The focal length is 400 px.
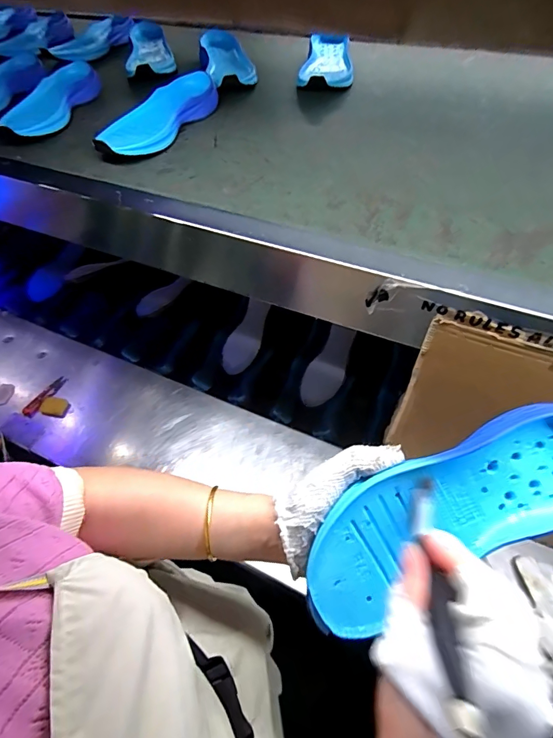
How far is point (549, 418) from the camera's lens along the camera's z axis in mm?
333

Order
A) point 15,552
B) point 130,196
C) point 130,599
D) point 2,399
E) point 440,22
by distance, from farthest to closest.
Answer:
point 2,399 → point 130,196 → point 130,599 → point 15,552 → point 440,22

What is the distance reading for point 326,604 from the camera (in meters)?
0.326

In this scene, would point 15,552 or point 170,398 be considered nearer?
point 15,552

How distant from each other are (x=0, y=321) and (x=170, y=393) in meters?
0.494

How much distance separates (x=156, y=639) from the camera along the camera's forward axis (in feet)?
0.841

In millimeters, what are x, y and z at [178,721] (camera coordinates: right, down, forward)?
(-55, 186, 236)

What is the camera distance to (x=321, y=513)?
13.66 inches

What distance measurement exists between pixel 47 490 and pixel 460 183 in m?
0.563

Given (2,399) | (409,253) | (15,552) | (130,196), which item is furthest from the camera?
(2,399)

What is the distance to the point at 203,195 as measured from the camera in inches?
19.54

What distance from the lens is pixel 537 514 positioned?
333mm

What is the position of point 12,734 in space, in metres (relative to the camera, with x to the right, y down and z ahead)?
(-0.120, 0.161, 0.193)

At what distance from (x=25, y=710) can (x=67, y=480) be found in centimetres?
18.1

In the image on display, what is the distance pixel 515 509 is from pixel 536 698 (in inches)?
5.59

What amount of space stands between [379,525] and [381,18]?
1.094 feet

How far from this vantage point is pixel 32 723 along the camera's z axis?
20.1cm

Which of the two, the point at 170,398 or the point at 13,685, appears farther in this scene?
the point at 170,398

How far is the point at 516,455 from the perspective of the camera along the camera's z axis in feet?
1.137

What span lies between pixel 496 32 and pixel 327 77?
59.9 cm

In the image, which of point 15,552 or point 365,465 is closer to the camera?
point 15,552

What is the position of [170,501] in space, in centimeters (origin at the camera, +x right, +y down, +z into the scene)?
(-9.8, 11.5, 37.2)

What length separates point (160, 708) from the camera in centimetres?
23.2
